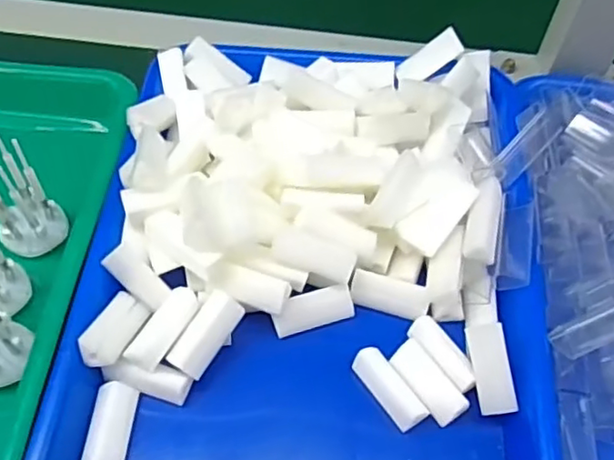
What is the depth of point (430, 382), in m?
0.323
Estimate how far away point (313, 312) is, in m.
0.336
